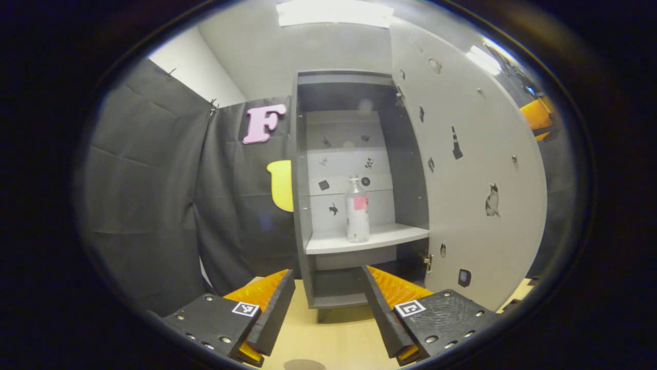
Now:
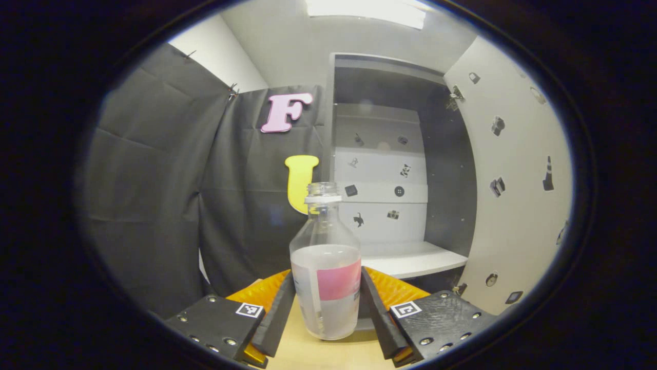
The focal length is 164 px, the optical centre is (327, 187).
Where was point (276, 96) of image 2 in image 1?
[254, 109]
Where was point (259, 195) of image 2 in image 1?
[247, 198]
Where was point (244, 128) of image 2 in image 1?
[227, 141]
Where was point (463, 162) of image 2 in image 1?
[413, 149]
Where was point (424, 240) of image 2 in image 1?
[396, 222]
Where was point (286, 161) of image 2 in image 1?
[268, 167]
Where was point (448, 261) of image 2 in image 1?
[413, 234]
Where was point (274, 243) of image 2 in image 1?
[266, 241]
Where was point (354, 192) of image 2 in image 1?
[326, 186]
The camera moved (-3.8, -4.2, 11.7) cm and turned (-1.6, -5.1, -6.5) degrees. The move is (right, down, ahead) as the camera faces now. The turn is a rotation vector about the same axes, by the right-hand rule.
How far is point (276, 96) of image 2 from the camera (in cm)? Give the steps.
Match in image 1: (254, 109)
Lens distortion: too large to triangulate
Estimated depth ≈ 94.1 cm
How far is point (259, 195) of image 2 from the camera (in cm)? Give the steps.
Match in image 1: (247, 198)
Lens distortion: too large to triangulate
Estimated depth ≈ 81.0 cm
